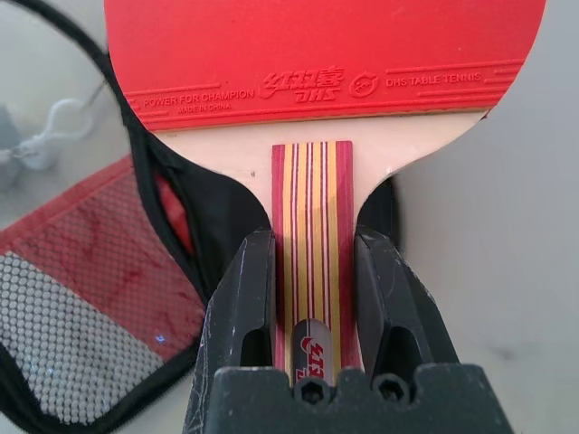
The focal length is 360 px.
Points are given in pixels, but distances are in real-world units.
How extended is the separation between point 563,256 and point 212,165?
0.591 feet

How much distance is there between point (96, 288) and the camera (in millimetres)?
211

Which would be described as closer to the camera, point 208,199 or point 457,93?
point 457,93

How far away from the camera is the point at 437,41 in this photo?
10.6 cm

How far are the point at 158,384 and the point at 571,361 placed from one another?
8.25 inches

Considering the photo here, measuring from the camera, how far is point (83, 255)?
215mm

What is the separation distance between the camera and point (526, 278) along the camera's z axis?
18.0 centimetres

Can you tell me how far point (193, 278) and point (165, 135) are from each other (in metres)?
0.105

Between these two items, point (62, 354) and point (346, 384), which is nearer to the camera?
point (346, 384)

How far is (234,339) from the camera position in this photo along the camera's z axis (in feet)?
0.242

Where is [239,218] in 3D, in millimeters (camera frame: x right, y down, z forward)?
(-26, 1, 206)

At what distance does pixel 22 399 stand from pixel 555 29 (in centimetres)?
36.3

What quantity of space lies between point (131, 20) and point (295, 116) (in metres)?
0.061

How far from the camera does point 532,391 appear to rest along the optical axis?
17.0 cm

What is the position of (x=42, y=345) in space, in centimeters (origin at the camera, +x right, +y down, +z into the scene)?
(-14.0, 7.5, 20.4)

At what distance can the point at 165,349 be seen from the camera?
0.199 meters

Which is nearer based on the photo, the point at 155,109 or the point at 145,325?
the point at 155,109

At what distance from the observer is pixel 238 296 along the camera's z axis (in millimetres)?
85

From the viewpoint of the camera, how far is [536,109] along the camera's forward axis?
0.194 m

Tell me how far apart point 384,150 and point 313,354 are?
0.221 feet

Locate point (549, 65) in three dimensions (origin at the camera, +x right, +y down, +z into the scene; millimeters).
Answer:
(148, -84, 197)

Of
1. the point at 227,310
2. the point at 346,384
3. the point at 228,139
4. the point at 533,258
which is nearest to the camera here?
the point at 346,384

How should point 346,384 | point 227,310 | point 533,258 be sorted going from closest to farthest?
point 346,384
point 227,310
point 533,258
